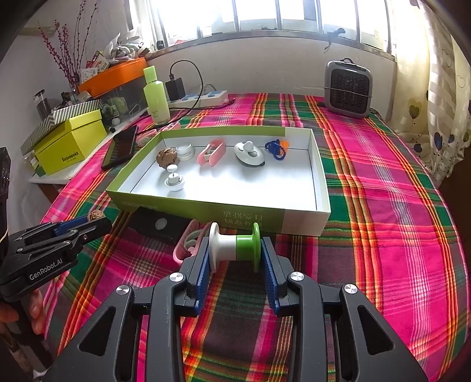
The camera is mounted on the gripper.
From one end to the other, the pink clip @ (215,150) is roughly 44 millimetres.
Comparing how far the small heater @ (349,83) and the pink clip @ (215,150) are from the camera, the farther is the small heater.
